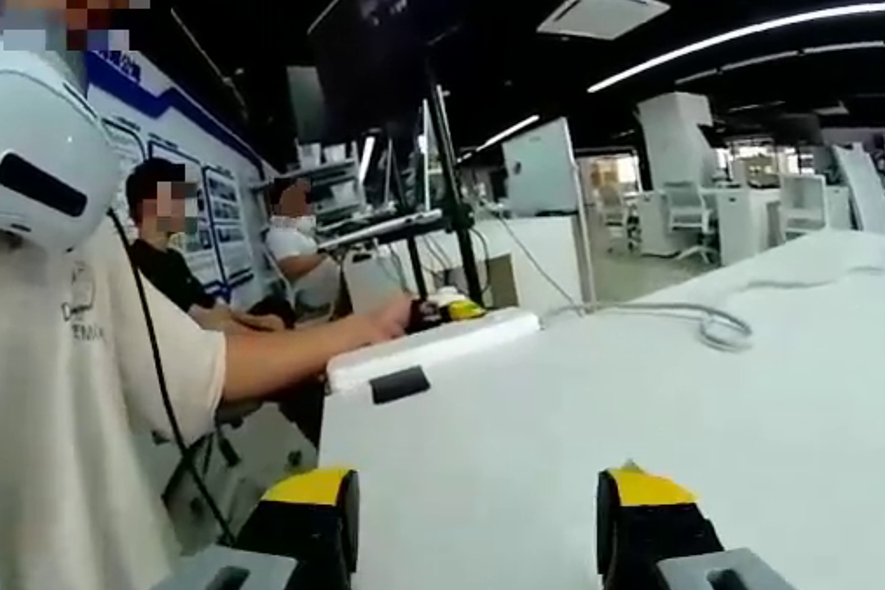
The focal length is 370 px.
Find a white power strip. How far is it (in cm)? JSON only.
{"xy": [452, 341], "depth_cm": 36.4}
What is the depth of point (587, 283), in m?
2.265
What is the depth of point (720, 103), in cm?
431.1
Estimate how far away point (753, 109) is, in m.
3.837
